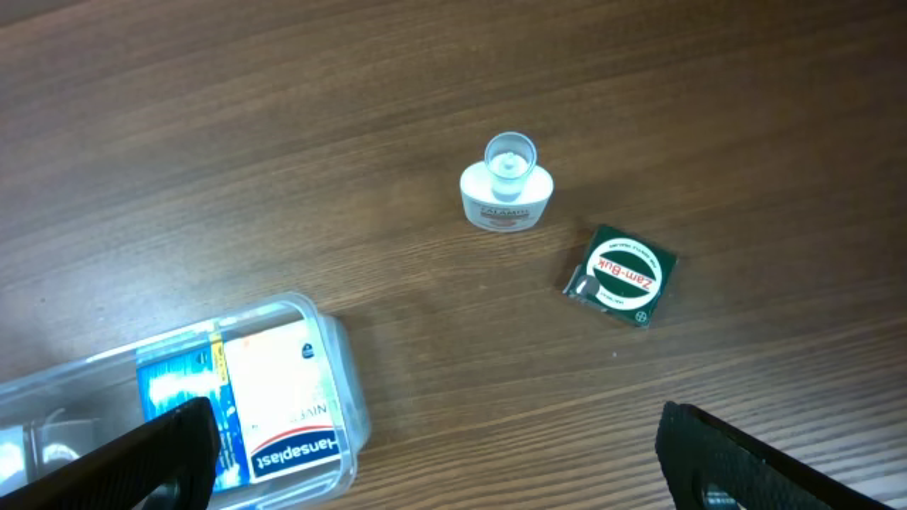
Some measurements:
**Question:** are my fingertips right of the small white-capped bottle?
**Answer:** No

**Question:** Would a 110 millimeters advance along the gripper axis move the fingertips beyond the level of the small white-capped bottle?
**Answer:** No

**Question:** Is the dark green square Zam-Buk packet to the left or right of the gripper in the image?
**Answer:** Right

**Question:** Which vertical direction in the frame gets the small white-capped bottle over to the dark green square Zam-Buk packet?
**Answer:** Down

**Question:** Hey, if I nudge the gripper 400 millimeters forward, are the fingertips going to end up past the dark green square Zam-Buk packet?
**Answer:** Yes

